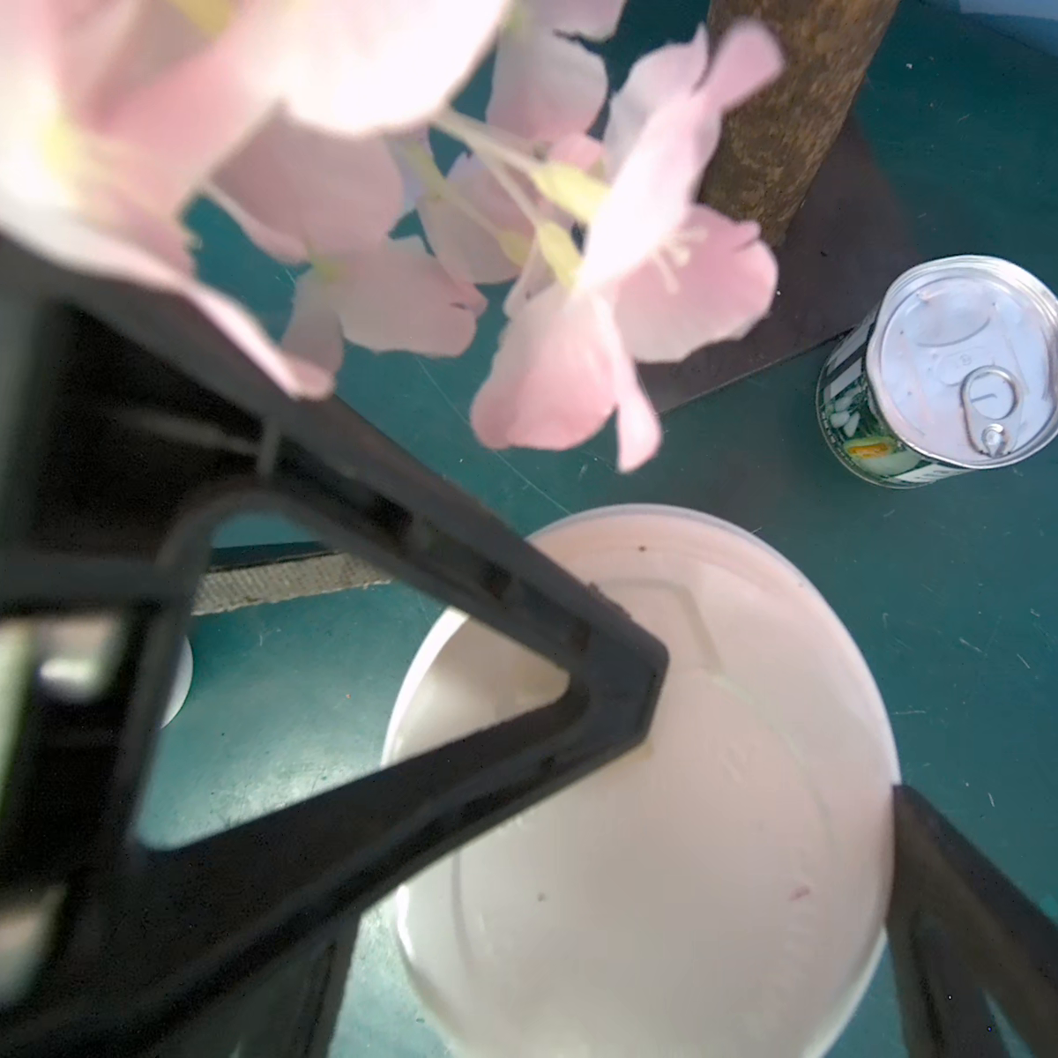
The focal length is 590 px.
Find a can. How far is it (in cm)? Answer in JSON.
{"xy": [944, 383], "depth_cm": 21.8}
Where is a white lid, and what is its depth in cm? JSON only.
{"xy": [662, 916], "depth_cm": 9.3}
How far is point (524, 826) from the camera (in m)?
0.094
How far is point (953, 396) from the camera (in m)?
0.217
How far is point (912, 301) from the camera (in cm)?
21.6
